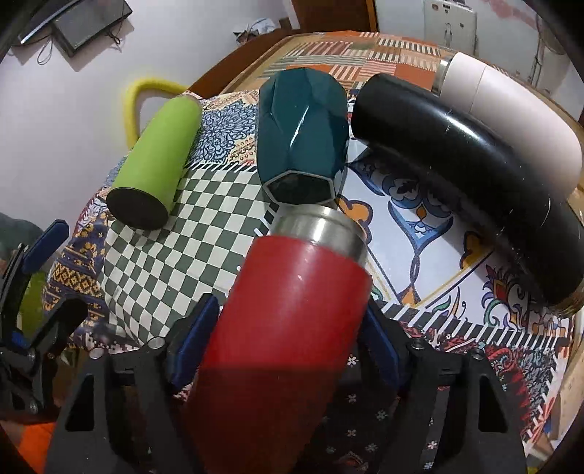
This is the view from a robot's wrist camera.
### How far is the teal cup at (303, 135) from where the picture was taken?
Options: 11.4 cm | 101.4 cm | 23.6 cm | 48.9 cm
11.4 cm

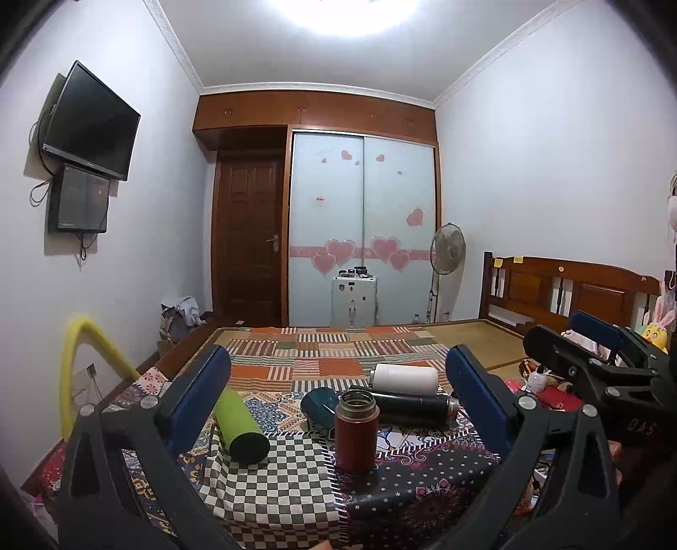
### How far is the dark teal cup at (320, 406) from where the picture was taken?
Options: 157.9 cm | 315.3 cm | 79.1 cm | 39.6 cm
39.6 cm

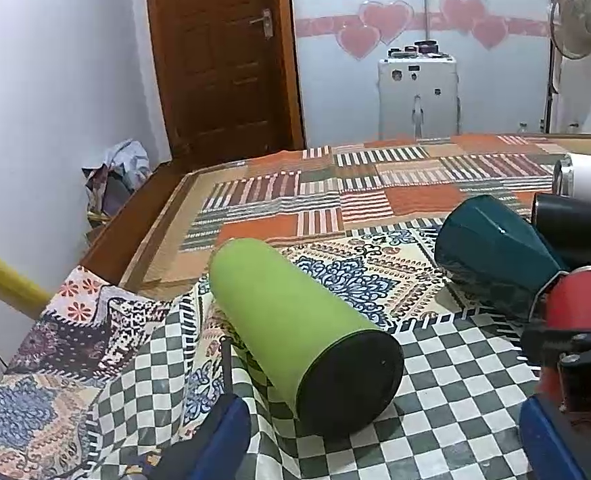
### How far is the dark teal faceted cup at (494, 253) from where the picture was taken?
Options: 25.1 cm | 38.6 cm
25.1 cm

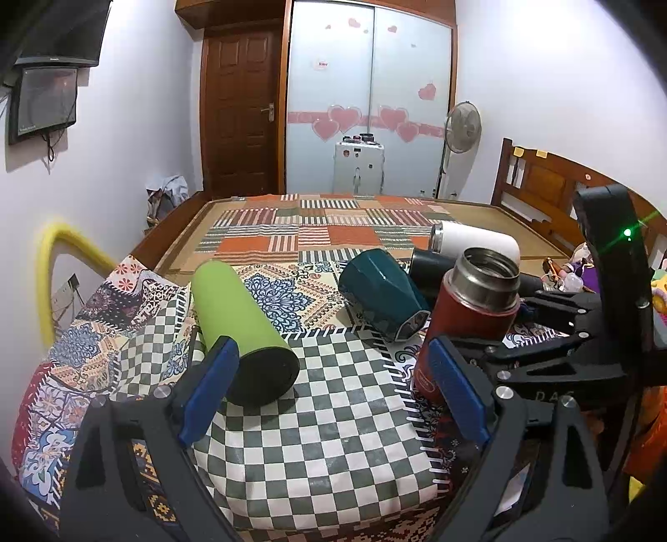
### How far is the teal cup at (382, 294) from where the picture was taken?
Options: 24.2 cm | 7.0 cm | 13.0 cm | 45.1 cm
24.2 cm

